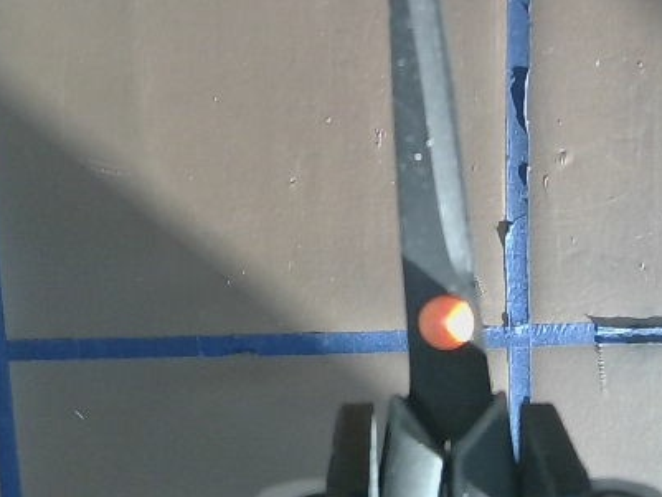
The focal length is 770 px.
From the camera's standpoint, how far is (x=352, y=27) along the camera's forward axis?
0.332 m

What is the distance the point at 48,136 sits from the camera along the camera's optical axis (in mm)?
347

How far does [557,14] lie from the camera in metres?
0.326

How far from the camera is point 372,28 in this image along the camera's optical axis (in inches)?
13.08

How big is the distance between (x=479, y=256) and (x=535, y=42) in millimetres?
96

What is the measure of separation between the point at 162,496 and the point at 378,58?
22.3 centimetres

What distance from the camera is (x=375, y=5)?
33.1 cm

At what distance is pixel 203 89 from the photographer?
1.115 feet

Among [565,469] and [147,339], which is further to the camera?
[147,339]

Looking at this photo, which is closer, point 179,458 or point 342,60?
point 342,60

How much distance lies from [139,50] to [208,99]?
0.036m

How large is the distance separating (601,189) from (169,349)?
0.207 meters

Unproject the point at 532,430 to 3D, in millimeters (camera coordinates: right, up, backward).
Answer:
(37, -34, -140)

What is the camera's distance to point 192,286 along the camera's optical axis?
35.2 centimetres

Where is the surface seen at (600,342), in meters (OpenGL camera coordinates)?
(0.123, -0.043, -0.344)

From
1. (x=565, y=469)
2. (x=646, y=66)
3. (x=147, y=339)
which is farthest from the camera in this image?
(x=147, y=339)

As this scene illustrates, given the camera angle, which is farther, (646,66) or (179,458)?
(179,458)

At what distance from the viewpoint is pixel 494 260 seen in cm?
34.2

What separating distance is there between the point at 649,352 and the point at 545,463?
0.243m

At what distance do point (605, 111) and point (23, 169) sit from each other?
0.838 ft

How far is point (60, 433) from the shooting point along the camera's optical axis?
36.5cm

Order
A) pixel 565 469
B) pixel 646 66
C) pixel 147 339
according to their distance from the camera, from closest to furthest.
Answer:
pixel 565 469
pixel 646 66
pixel 147 339

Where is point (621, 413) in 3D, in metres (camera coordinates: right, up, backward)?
(0.134, -0.077, -0.347)
